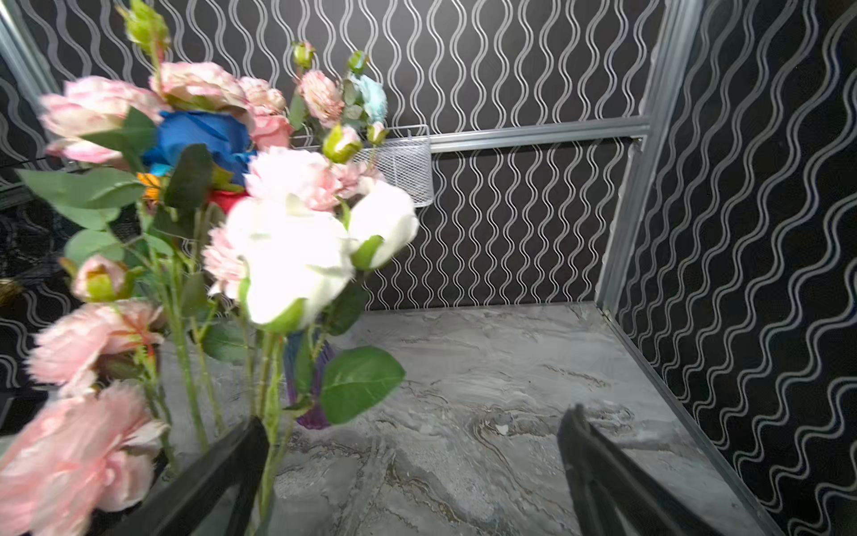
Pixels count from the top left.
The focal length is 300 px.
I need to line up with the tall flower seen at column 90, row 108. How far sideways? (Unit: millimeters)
Estimate: 205 millimeters left.
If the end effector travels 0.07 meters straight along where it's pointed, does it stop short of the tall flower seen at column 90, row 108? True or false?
True.
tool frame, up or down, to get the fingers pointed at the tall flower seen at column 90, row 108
Shift up.
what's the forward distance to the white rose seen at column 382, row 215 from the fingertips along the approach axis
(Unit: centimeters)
11.9 centimeters in the pointing direction.
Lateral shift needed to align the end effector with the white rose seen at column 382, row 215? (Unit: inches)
Probably 0.7 inches left.
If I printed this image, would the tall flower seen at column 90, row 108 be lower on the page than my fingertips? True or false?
False.
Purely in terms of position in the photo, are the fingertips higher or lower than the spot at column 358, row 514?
The fingertips are higher in the photo.
